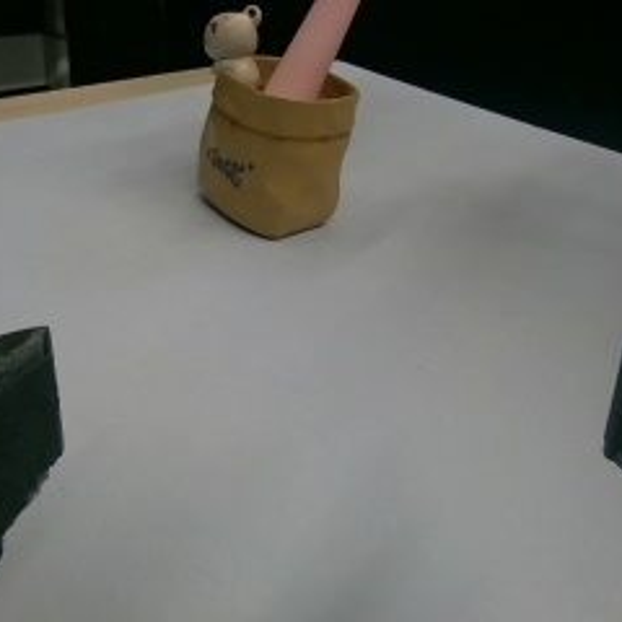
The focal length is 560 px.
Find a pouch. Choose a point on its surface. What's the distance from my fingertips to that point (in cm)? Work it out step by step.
Where the fingertips would meet: at (330, 348), depth ≈ 11.4 cm
Pouch: at (273, 146), depth ≈ 27.9 cm
Ahead = object depth - fingertip depth = 27.9 - 11.4 = 16.5 cm
Right of the fingertips ≈ -1.4 cm
Down from the fingertips ≈ -8.9 cm
Total distance = √(ahead² + right² + down²) = √(16.5² + (-1.4)² + (-8.9)²) = 18.8 cm
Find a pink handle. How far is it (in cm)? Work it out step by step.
Position in the image: (296, 84)
Opposite edges: (296, 37), (332, 58)
Size in pixels = √((332 - 296)² + (58 - 37)²) = 42 px
True size ≈ 2.1 cm
Distance from the camera = focal length × true size / size in pixels = 560 × 2.1 / 42 = 28.0 cm
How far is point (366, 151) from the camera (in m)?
0.446
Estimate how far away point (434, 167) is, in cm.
44.5
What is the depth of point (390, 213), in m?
0.365
